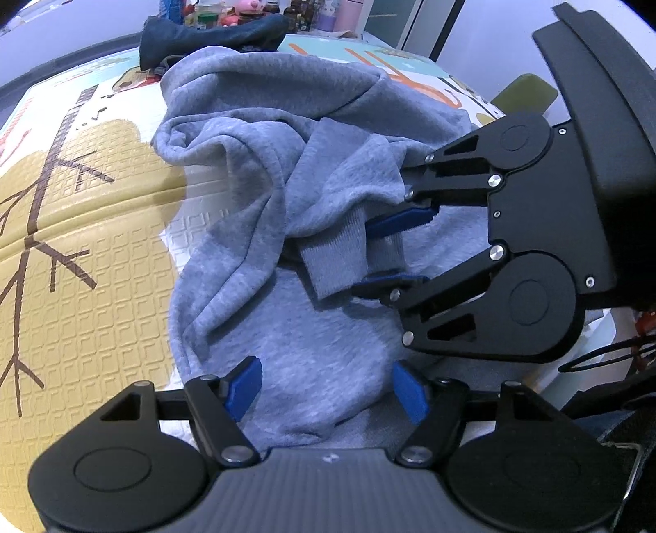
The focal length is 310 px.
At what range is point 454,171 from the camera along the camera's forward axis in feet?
0.529

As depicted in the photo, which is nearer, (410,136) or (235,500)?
(235,500)

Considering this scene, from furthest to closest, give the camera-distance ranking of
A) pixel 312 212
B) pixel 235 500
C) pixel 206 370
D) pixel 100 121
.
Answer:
pixel 100 121 → pixel 312 212 → pixel 206 370 → pixel 235 500

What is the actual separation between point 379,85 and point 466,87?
680 mm

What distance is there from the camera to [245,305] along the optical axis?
0.192 meters

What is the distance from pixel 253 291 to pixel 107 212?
171 mm

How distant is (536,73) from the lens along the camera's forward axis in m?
1.083

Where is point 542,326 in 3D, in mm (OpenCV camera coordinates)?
(77, 13, 91)

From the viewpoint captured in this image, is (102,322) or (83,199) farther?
(83,199)

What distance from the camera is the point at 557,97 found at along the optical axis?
1.070m

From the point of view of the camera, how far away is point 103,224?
209 millimetres

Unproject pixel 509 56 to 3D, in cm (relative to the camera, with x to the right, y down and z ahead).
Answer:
(103.7, -134.3, 115.1)

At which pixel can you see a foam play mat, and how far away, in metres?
(82,287), 0.180 metres

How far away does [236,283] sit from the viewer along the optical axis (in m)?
0.181

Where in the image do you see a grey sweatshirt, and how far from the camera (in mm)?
[262, 172], 154 mm

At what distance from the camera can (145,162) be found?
25.3 cm

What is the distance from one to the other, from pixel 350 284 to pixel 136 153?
10.58 inches

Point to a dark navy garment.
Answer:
(213, 35)

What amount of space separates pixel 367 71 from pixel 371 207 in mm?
189

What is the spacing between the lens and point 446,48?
1414mm
